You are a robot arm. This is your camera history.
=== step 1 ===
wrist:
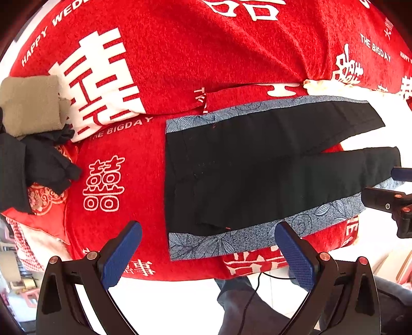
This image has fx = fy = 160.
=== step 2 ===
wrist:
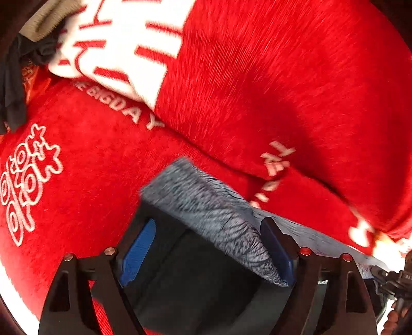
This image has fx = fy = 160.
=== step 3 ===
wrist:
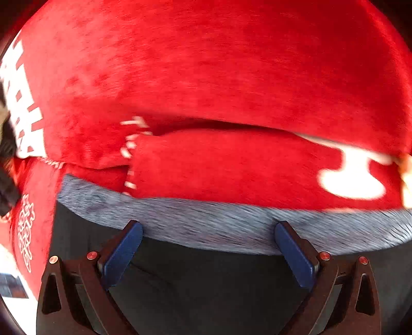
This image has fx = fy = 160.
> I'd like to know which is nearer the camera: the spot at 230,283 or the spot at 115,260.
the spot at 115,260
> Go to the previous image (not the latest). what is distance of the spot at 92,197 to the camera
13.2 cm
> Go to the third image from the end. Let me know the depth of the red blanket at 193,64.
36.0 cm
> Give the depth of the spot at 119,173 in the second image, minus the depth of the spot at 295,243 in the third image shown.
7.9 cm
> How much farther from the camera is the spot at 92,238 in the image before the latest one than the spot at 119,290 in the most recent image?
3.8 cm
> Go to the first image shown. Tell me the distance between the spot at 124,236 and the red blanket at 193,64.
43.8 cm
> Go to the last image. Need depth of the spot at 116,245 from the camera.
7.1 cm
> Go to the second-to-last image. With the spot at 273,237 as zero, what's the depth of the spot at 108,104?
9.6 cm
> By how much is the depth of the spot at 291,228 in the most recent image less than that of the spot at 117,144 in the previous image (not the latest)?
7.9 cm
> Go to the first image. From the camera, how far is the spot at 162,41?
29.4 cm
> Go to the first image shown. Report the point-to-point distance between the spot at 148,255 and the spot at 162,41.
55.7 cm
